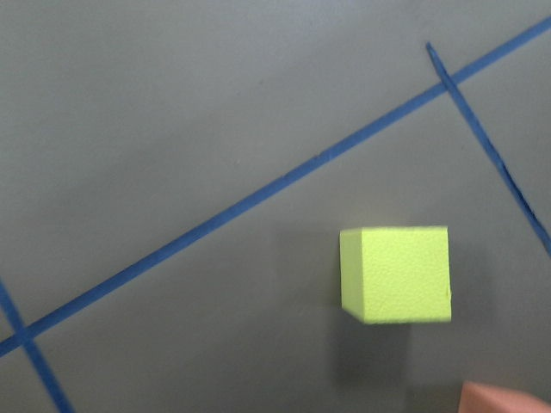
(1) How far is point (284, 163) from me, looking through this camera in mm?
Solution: 328mm.
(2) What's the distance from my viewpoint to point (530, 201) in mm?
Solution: 342mm.
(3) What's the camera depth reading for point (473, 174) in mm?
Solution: 340mm.
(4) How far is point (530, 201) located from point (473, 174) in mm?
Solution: 55mm.
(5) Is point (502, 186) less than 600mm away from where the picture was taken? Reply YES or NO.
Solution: YES.
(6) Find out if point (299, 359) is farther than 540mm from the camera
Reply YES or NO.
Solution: NO.
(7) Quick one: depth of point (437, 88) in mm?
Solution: 344mm.
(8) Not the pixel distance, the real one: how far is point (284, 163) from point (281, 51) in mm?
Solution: 96mm.
